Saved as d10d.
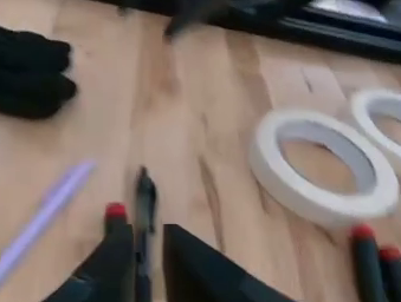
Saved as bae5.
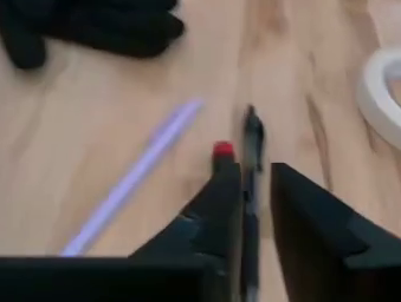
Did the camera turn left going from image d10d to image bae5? yes
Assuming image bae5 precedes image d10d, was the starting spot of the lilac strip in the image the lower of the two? no
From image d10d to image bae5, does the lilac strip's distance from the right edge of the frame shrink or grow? shrink
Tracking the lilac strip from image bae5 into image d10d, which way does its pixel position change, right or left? left
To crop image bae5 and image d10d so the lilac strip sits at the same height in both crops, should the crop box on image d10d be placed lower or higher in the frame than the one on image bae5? lower
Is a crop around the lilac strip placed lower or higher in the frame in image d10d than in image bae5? lower
